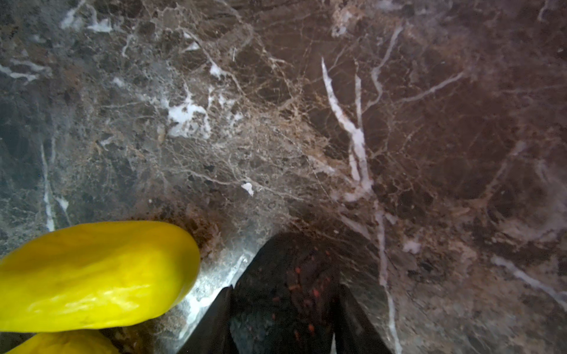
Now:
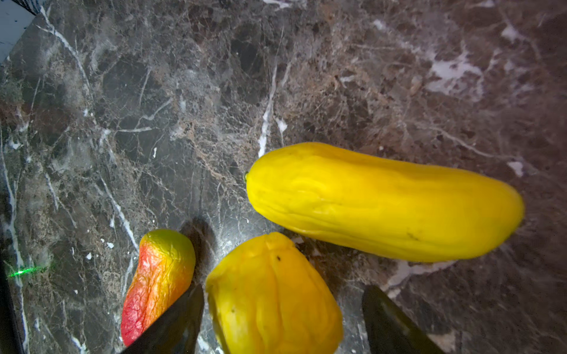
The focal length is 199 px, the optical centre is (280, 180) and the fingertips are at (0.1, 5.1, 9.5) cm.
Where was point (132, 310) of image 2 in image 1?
out of view
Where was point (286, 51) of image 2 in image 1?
[46, 126]
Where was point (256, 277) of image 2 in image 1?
out of view
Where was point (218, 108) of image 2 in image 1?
out of view
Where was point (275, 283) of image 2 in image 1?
out of view
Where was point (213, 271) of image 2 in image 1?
out of view
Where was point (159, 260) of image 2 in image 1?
out of view
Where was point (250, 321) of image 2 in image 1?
out of view
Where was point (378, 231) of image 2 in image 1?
[56, 327]
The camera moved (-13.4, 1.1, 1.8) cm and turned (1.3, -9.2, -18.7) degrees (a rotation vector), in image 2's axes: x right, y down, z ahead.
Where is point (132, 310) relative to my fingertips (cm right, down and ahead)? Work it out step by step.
Same point in image 1: out of view, so can't triangulate
Estimated depth ≈ 13.6 cm
Right of the camera ≈ -10.1 cm
Down from the camera ≈ 8.3 cm
From the fingertips = (right, down, depth) - fingertips = (-10.1, 8.3, 13.6) - (0.1, 5.1, 9.5) = (-10.2, 3.2, 4.1) cm
Between the fingers? no
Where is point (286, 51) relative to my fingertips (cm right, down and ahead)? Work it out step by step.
Same point in image 1: (46, 126)
Lens distortion: small
With the camera's turn undone = (46, 126) rotated by (-1.3, 9.2, 18.7) degrees = (135, 81)
Disparity in x = 135 - 286 = -151 px
Pixels from centre = 135 - 280 = -145 px
Depth = (focal length * move right - pixels from centre * move ahead) / disparity = (199 * (-13.4) - (-145) * 1.8) / (-151) = (-2666.6 - (-261)) / (-151) = -2405.6 / (-151) = 15.9 cm
Right of the camera ≈ 0.5 cm
Down from the camera ≈ -9.6 cm
From the fingertips = (right, down, depth) - fingertips = (0.5, -9.6, 15.9) - (0.1, 5.1, 9.5) = (0.4, -14.7, 6.4) cm
Between the fingers? no
